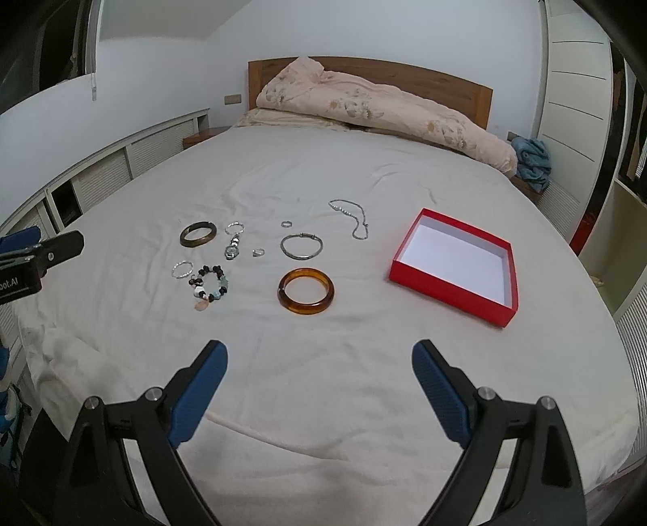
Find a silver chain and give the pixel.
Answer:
(353, 218)

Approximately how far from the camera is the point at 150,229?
1.423 feet

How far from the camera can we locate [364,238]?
42.5 centimetres

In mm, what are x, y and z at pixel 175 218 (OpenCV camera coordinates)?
(-311, -110, 462)

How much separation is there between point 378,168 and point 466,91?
49.47 inches

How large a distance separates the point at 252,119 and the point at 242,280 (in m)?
1.383

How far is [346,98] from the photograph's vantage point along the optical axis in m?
1.143

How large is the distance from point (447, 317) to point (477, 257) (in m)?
0.174

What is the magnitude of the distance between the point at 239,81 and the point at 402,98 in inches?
49.20

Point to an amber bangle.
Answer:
(305, 291)

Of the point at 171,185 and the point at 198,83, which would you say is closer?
the point at 171,185

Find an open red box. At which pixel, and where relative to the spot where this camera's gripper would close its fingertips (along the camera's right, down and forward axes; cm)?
(452,265), offset (22.2, -4.3, 24.5)

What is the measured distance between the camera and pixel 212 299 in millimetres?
305

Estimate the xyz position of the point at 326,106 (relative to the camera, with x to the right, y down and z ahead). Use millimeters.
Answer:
(38, -903, 1157)

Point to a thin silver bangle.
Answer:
[301,246]

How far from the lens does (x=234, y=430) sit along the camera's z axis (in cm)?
19.0

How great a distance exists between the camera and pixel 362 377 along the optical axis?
0.788ft

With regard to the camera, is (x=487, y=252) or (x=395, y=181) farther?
(x=395, y=181)

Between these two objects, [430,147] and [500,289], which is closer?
[500,289]

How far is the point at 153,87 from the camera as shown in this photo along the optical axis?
100.6cm

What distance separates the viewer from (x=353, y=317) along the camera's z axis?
0.300m
